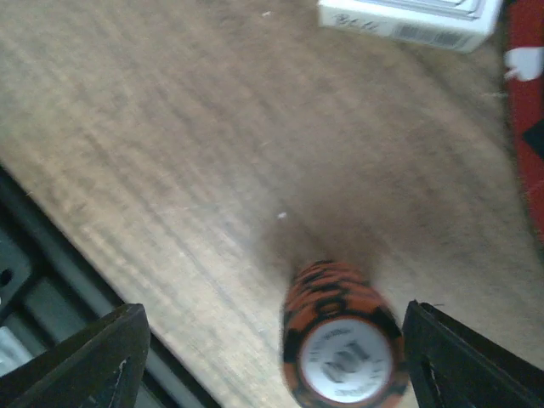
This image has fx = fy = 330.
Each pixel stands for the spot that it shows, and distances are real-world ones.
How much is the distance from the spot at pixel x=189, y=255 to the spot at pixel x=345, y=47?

123 mm

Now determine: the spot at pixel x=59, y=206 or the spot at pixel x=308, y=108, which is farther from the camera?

The spot at pixel x=59, y=206

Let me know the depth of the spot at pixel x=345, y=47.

148 mm

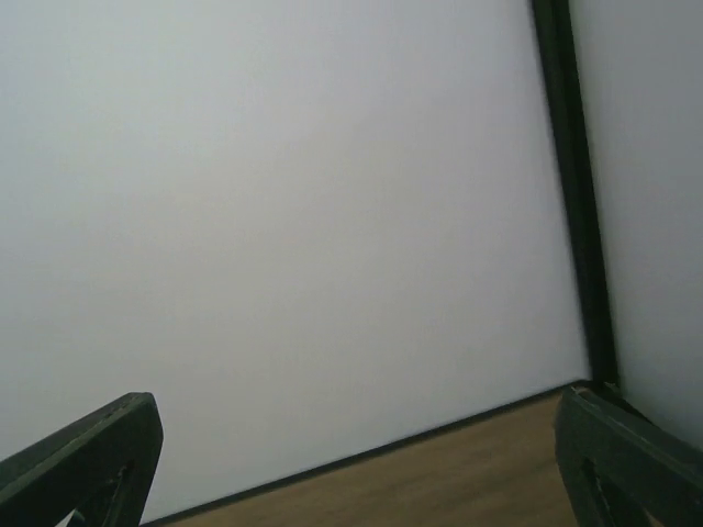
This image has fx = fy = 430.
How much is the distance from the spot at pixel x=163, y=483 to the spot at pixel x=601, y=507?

608 mm

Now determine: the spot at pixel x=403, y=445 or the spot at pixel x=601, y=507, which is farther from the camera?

The spot at pixel x=403, y=445

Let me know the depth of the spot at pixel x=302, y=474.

566 mm

